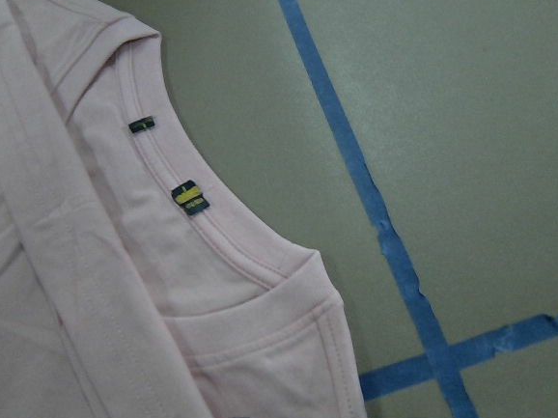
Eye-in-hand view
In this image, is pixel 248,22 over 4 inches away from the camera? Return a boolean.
True
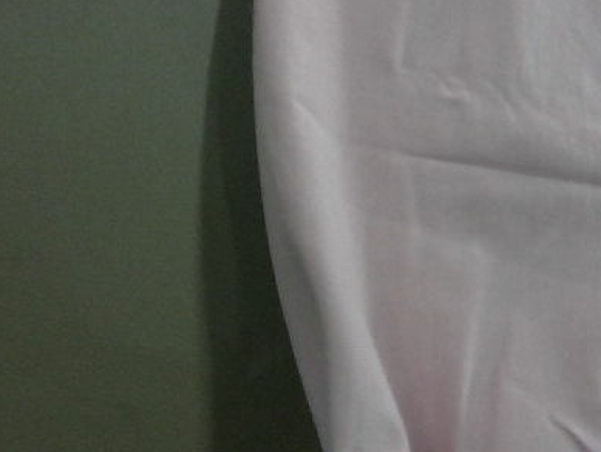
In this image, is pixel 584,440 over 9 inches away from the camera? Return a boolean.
False
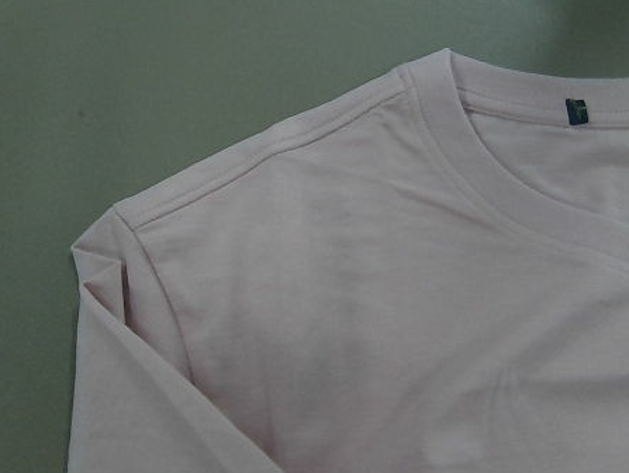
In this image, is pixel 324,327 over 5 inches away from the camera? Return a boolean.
True
